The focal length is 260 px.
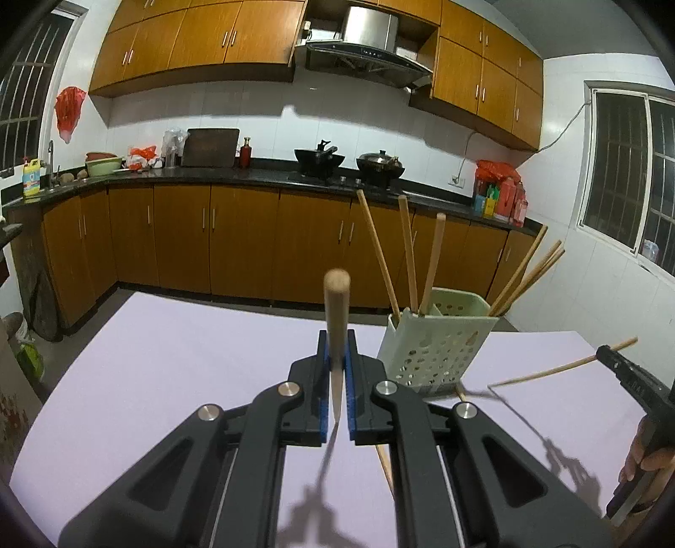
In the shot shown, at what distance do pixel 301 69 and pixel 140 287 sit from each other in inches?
76.12

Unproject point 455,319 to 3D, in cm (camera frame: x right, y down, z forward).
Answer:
(13.0, 4.9, 26.0)

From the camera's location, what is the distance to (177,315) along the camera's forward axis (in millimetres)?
387

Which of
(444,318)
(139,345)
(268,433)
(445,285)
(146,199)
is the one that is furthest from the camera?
(445,285)

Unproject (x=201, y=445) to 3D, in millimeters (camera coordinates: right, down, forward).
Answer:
(-35, 45, 50)

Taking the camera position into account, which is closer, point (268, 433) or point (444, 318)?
point (268, 433)

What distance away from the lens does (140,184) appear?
1.12 metres

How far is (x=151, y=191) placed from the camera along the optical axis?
1149 millimetres

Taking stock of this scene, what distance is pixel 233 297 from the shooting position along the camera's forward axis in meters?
1.53

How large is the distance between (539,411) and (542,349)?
245 millimetres

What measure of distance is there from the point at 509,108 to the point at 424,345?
214.4cm

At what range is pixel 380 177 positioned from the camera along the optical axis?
1.55 m

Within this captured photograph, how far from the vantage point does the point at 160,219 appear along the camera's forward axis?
1229 mm

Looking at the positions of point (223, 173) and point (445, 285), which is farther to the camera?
point (445, 285)

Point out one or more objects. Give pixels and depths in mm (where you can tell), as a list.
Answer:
- lilac cloth (168, 371): 279 mm
- wooden chopstick (336, 312)
- pale green perforated utensil holder (434, 345): 278 mm

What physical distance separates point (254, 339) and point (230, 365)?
0.07m

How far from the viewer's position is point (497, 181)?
5.710 feet

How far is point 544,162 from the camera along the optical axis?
1.48 meters
